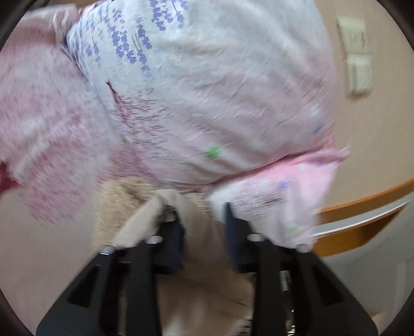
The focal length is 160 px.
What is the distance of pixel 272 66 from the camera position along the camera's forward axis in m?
0.158

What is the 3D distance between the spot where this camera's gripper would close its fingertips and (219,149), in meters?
0.125

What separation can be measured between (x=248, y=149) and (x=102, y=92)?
23.3 cm

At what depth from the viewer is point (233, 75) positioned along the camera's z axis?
0.165m

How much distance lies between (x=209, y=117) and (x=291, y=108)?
124 mm

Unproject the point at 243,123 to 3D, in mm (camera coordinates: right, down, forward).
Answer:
(51, -63, 211)

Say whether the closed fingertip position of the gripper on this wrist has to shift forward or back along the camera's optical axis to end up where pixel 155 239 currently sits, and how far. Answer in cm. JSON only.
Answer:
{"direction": "back", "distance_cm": 5.4}

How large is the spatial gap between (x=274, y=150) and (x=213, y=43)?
0.200 metres

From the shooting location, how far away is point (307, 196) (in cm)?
29.6

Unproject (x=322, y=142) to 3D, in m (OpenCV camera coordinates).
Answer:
(0.237, -0.053, 0.262)

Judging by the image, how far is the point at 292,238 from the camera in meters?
0.363

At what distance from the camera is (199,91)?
174 mm

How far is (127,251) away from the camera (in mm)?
72

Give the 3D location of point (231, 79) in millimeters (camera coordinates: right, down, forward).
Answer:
(30, -106, 168)

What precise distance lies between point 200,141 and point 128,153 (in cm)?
11.4

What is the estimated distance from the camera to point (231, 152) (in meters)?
0.248

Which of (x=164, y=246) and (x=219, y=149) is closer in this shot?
(x=164, y=246)

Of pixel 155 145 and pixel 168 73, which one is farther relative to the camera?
pixel 155 145

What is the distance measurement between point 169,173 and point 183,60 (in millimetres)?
167

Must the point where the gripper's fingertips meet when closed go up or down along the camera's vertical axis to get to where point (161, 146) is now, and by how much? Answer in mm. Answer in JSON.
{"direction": "up", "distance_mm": 65}

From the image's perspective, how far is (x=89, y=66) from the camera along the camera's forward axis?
0.133 metres

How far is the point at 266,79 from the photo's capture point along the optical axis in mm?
170

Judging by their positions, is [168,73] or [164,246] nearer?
[164,246]

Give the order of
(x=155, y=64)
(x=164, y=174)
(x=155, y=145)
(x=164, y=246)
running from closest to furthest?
(x=164, y=246) → (x=155, y=64) → (x=155, y=145) → (x=164, y=174)

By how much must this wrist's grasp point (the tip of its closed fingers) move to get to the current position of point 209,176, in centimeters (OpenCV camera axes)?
(0.5, -2.0, 15.7)

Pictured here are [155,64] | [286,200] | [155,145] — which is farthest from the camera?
[286,200]

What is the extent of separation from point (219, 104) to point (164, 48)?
9.8cm
